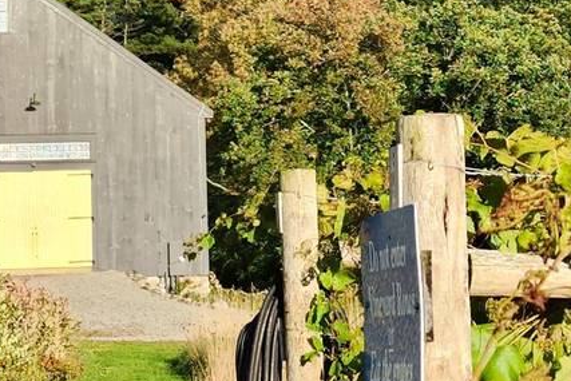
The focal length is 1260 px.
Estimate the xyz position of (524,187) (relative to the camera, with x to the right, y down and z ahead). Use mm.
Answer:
(718, -8, 3781)

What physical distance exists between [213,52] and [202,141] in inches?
700

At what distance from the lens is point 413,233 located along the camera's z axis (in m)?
2.98

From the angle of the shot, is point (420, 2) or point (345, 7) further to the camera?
point (420, 2)

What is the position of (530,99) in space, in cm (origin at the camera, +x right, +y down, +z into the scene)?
(501, -186, 2588)

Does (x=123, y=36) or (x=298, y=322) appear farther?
(x=123, y=36)

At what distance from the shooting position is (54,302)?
17022 mm

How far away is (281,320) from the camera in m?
5.41

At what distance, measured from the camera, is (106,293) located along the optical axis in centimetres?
2450

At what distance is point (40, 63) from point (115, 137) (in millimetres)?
2223

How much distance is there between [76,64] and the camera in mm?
27258

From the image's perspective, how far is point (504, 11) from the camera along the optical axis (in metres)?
28.2

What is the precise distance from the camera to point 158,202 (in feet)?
89.5

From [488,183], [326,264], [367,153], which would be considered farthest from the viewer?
[367,153]

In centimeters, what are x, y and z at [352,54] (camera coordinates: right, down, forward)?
(181, -369, 3431)

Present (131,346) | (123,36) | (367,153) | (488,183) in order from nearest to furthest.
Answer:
1. (488,183)
2. (131,346)
3. (367,153)
4. (123,36)

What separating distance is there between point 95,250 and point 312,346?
21.9 metres

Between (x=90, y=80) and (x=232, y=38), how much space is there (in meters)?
15.8

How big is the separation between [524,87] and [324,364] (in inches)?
837

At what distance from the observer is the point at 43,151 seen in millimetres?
27011

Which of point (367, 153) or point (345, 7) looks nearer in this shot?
point (367, 153)

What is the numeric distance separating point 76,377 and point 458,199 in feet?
41.5

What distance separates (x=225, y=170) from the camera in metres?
33.5
